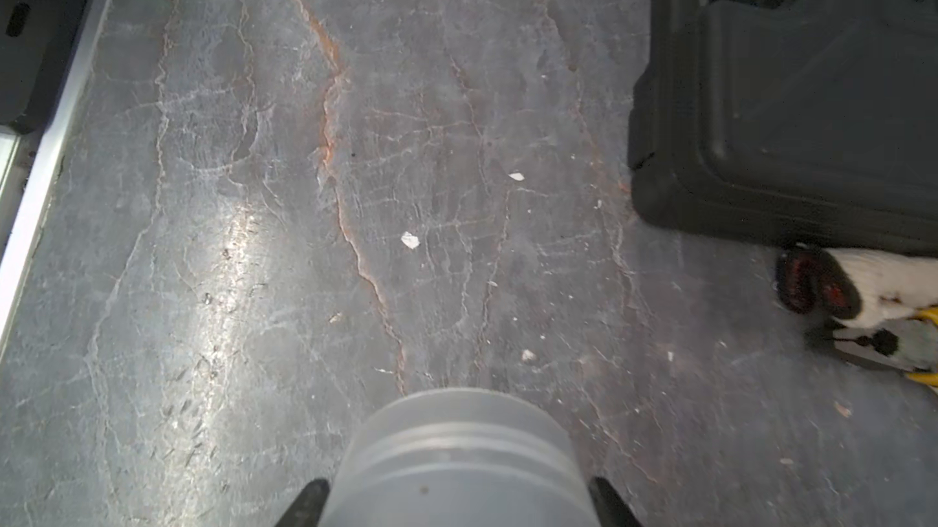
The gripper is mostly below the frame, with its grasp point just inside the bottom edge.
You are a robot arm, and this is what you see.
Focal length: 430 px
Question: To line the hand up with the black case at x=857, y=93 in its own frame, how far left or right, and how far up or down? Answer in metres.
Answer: right 0.149; up 0.070

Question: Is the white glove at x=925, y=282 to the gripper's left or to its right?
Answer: right

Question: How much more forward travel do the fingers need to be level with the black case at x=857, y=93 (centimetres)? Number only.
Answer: 11.4

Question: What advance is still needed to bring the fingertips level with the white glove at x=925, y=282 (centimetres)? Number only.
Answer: 10.8

